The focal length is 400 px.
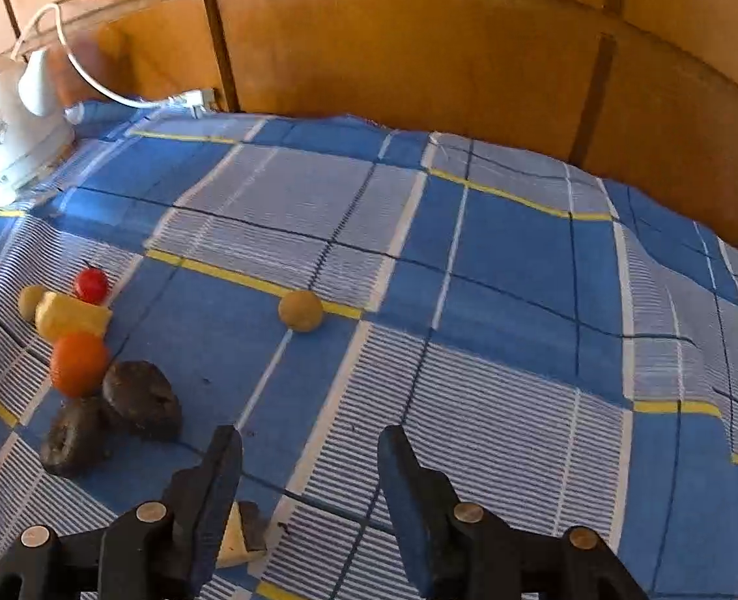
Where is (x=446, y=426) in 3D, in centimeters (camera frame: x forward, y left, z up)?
(19.5, -4.1, -6.3)

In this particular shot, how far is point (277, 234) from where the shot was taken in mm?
271

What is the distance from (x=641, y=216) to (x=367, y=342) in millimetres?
303

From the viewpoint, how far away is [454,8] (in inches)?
11.16

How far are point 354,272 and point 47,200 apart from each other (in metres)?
0.32

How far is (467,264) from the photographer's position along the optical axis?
0.26m

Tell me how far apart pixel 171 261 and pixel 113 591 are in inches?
9.66

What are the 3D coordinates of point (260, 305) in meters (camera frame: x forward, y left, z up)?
(0.235, 0.065, -0.003)

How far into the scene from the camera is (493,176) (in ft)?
1.07

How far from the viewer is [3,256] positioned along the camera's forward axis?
0.787 feet

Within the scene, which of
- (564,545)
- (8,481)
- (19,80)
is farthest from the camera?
(19,80)

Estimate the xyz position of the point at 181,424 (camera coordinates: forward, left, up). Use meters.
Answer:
(0.179, 0.094, -0.063)

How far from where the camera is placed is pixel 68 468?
0.453ft

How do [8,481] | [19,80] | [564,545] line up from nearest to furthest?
[564,545] → [8,481] → [19,80]

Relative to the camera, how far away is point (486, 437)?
191 millimetres

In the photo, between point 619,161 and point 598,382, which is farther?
point 619,161

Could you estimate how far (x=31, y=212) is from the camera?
27.5 centimetres

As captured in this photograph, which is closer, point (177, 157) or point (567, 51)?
point (567, 51)

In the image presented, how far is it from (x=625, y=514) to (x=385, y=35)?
41.2cm

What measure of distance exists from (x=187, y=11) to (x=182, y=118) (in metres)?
0.13

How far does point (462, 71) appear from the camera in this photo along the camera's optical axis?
0.33m

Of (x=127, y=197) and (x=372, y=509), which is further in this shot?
(x=127, y=197)

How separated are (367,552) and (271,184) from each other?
0.881ft
